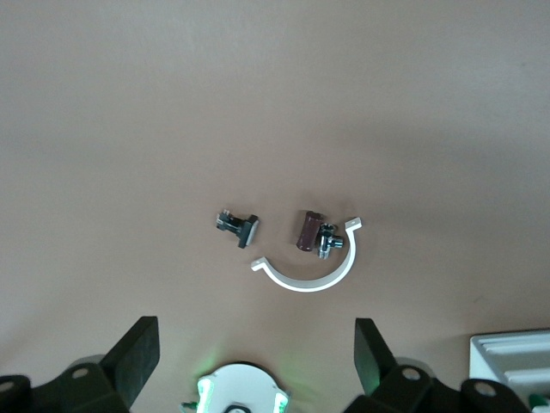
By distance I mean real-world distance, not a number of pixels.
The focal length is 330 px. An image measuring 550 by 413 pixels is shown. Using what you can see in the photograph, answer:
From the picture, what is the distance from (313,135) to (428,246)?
26.8cm

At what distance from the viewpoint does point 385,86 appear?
467 millimetres

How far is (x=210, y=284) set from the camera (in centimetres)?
61.4

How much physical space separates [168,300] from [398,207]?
0.450 meters

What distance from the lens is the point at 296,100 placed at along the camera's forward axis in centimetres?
48.3

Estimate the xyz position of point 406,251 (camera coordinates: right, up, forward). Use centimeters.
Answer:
(21.6, -7.0, 56.0)

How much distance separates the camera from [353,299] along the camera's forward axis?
603 millimetres

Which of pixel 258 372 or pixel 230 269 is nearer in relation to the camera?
pixel 230 269

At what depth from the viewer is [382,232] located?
550mm

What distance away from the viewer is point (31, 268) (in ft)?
2.065

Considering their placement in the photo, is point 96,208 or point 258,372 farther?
point 258,372

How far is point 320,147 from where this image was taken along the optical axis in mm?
506

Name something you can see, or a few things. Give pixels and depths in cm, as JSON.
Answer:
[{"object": "cabinet", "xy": [516, 357], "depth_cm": 58.5}, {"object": "small black clip", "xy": [241, 227], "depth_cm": 54.2}]

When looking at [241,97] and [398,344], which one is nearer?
[241,97]

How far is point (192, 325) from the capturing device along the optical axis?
2.141 ft

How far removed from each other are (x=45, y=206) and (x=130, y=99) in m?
0.256

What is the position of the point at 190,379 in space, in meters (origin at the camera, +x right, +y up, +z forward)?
(-0.187, -0.360, 0.707)

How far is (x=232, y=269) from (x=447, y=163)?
15.50 inches
